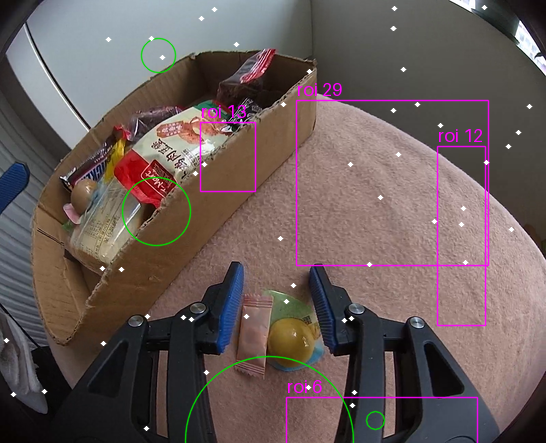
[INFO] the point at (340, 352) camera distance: 6.3 cm.
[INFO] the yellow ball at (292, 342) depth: 9.1 cm.
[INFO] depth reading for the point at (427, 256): 11.4 cm.
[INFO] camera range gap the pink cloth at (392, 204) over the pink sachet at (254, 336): 3.3 cm.
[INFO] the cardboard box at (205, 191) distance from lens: 9.5 cm.
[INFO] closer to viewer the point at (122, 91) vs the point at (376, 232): The point at (376, 232).
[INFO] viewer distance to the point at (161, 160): 10.7 cm.
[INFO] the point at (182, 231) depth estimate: 9.9 cm.
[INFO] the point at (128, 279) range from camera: 7.9 cm.
